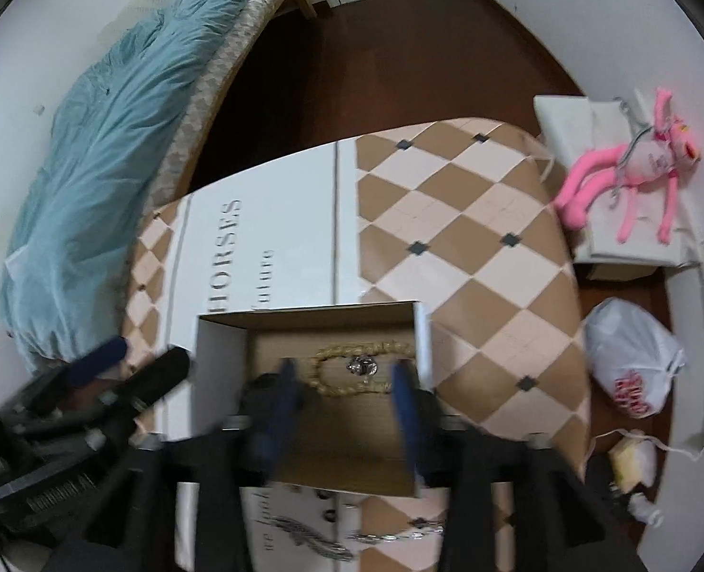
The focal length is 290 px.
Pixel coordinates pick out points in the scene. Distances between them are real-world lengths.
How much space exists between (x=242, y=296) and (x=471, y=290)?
22.2 cm

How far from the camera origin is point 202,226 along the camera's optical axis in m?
0.34

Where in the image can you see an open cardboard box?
(221, 349)

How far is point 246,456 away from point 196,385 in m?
0.17

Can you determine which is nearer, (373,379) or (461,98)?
(373,379)

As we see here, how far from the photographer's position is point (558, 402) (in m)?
0.18

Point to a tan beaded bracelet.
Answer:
(340,352)

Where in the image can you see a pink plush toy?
(641, 159)

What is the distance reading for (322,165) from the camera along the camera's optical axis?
0.31 meters

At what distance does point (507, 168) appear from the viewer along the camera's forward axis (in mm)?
243

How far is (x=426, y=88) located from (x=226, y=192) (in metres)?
0.91

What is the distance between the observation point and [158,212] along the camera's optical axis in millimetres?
393

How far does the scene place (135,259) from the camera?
1.253ft

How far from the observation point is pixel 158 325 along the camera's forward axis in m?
0.33

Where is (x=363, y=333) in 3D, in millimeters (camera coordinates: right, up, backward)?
(9, -39, -241)

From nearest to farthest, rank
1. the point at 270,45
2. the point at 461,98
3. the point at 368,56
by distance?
1. the point at 461,98
2. the point at 368,56
3. the point at 270,45

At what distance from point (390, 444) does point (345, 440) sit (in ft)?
0.13

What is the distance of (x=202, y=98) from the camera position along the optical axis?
52.2 cm

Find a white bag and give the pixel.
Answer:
(632, 359)

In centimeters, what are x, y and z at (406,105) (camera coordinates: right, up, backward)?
(19.3, 62.8, -87.3)

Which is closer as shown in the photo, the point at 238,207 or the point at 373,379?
the point at 373,379
